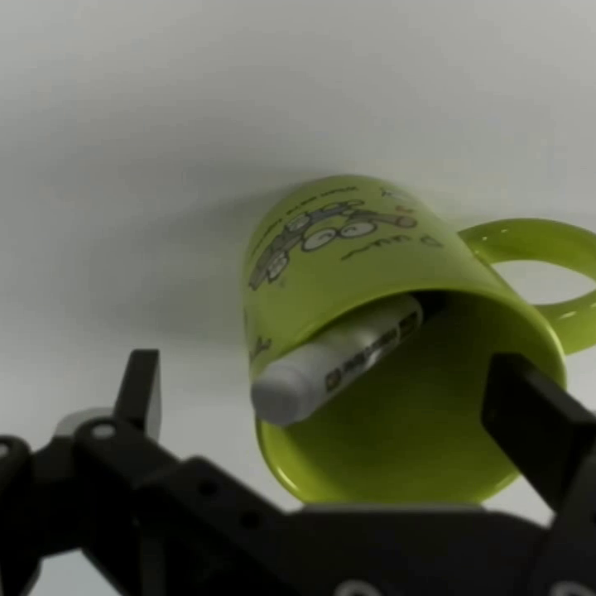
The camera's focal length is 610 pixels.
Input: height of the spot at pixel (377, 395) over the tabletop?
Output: Its height is 4.6 centimetres.
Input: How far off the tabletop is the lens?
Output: It's 22.7 centimetres up.
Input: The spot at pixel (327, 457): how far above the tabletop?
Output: It's 7.7 centimetres up.
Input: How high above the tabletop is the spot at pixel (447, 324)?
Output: It's 3.8 centimetres up.
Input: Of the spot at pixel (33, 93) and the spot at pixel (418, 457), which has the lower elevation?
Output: It's the spot at pixel (33, 93).
